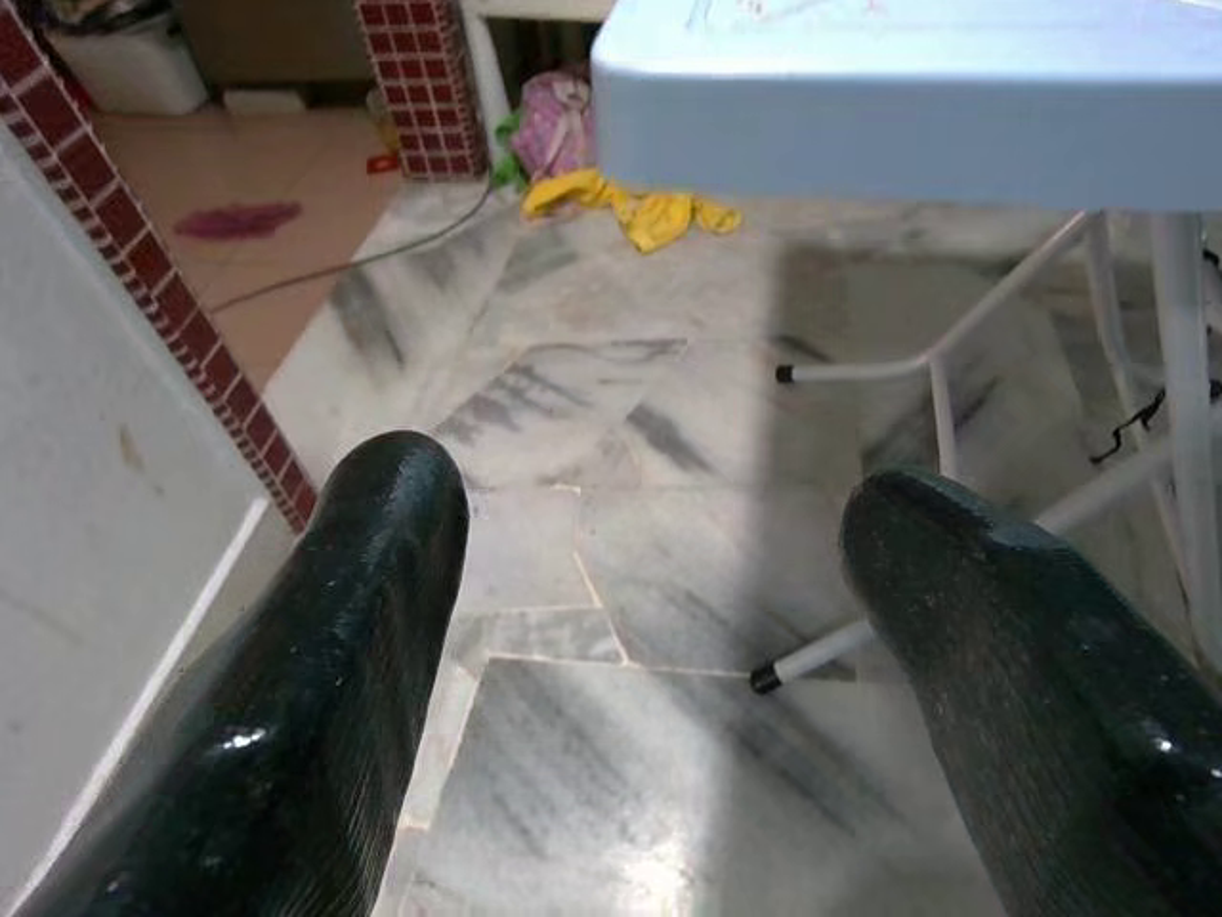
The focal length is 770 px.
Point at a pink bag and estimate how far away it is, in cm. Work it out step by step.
Pixel: (554, 142)
Edge pixels: (548, 73), (554, 174)
Size in pixels = sqrt((554 - 548)^2 + (174 - 73)^2) = 101 px
Actual size: about 19.9 cm
Distance = focal length * actual size / size in pixels = 770 * 19.9 / 101 = 151.7 cm
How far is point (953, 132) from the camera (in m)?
0.24
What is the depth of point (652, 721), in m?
0.84
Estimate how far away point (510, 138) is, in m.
1.51
